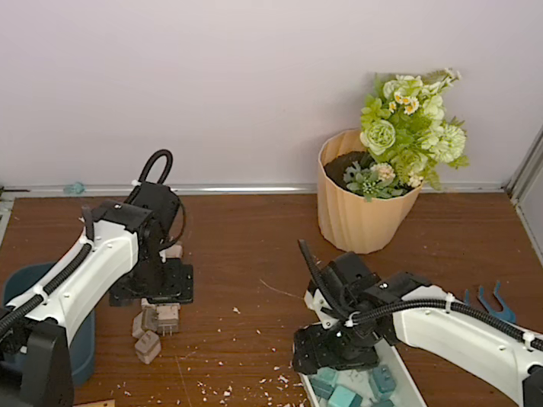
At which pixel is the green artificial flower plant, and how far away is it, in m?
(407, 129), 0.944 m
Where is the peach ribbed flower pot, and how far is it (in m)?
(350, 221), 1.031 m
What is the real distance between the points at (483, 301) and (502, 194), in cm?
33.0
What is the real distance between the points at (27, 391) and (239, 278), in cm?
61.4
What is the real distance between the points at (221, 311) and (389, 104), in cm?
47.5
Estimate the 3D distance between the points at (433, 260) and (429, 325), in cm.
55.3
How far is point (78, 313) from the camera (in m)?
0.575
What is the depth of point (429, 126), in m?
0.914
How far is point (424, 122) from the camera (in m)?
0.926
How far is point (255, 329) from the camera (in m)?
1.012
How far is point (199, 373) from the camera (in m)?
0.954
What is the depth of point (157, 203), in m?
0.771
